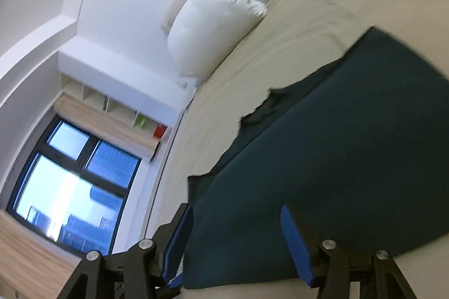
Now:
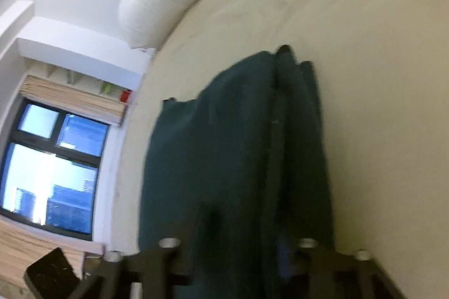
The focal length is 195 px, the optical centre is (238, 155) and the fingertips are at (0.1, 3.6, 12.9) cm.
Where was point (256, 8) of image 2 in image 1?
[325, 22]
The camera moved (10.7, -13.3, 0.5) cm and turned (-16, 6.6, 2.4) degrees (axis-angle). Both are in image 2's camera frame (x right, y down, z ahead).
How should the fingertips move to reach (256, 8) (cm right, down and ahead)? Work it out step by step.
Match in image 1: (325, 22)
Lens distortion: too large to triangulate
Depth: about 20.9 cm
Right of the camera: about 2.5 cm
Down from the camera: about -20.1 cm
From the fingertips = (right, down, depth) - fingertips = (2.5, -20.1, 20.9) - (0.1, 3.6, 12.9) = (2.4, -23.7, 8.0) cm
Would the fingertips close on that exact spot? no
